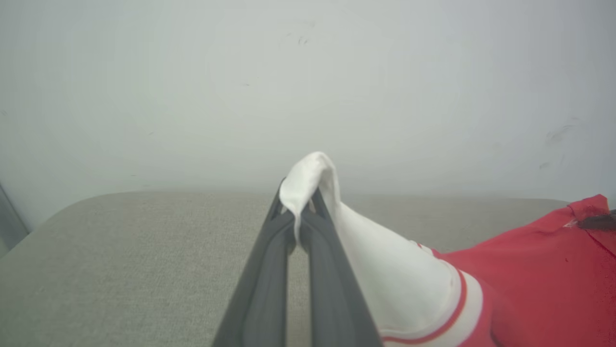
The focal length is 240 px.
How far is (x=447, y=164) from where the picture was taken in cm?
62.7

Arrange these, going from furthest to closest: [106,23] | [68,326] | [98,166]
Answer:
[98,166] → [106,23] → [68,326]

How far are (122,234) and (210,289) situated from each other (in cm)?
16.3

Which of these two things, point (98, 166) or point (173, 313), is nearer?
point (173, 313)

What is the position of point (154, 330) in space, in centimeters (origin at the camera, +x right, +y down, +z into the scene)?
(-14.1, 15.5, 21.3)

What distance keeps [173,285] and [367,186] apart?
49.6 cm

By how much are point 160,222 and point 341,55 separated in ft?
1.43

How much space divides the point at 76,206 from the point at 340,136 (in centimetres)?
51.1

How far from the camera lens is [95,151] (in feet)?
1.73

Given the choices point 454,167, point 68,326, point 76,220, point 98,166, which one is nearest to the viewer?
point 68,326

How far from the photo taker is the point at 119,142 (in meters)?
0.52

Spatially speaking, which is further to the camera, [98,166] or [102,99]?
[98,166]

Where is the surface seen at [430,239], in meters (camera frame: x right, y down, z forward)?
(0.187, 0.113, 0.351)

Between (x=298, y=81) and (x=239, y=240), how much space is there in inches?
13.00

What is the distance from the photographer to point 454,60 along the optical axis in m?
0.50

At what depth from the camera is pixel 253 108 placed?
1.669 ft

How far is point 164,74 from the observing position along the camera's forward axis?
462 mm

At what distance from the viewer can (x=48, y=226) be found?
32.9 centimetres

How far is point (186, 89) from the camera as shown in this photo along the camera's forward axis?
0.48 metres

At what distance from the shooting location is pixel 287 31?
444 millimetres

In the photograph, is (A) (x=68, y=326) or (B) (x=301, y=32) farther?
(B) (x=301, y=32)

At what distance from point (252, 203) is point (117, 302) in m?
0.21

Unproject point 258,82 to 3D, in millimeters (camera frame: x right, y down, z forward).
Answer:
(-97, -168, 484)
